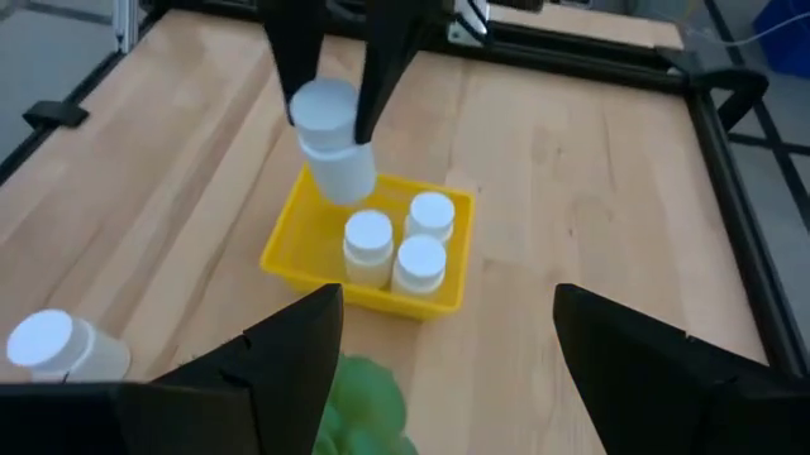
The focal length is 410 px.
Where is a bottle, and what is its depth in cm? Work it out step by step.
Pixel: (370, 231)
Opposite edges: (343, 248), (392, 248)
Size in pixels = 392 - 343 = 49 px
True size: about 3.7 cm
Distance = focal length * true size / size in pixels = 410 * 3.7 / 49 = 31.0 cm
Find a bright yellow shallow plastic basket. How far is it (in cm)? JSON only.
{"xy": [301, 257], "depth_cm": 36.8}
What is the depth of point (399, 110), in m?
0.49
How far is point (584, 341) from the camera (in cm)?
9.0
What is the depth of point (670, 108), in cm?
52.8
